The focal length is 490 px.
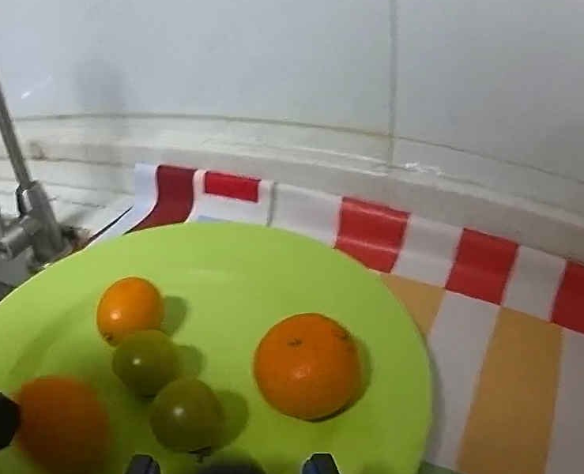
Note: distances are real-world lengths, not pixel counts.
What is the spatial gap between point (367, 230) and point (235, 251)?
0.260 feet

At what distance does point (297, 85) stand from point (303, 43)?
0.03m

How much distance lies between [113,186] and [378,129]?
21.1 centimetres

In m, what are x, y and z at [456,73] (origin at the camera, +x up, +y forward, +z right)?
(0.091, 0.245, 0.089)

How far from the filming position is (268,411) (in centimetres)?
18.5

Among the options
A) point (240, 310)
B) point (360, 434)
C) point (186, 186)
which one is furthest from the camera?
point (186, 186)

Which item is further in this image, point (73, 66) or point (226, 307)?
point (73, 66)

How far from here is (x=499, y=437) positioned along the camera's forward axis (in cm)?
17.7

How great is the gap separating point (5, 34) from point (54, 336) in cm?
29.9

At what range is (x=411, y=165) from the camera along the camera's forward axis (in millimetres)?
283

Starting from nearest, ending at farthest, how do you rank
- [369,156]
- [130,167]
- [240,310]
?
1. [240,310]
2. [369,156]
3. [130,167]

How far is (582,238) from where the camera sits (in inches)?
9.47

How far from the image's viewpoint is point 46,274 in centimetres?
24.8

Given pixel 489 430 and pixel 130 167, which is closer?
pixel 489 430

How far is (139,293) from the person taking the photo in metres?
0.21

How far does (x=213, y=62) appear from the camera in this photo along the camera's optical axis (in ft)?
0.99

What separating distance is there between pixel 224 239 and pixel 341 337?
0.377ft

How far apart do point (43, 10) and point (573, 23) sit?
361 mm

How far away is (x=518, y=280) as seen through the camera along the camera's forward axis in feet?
0.82

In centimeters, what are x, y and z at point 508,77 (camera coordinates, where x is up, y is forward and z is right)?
(8.9, 23.2, 11.5)

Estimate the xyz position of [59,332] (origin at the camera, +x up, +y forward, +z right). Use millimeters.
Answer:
(-46, 224, -117)

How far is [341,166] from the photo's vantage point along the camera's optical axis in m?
0.29
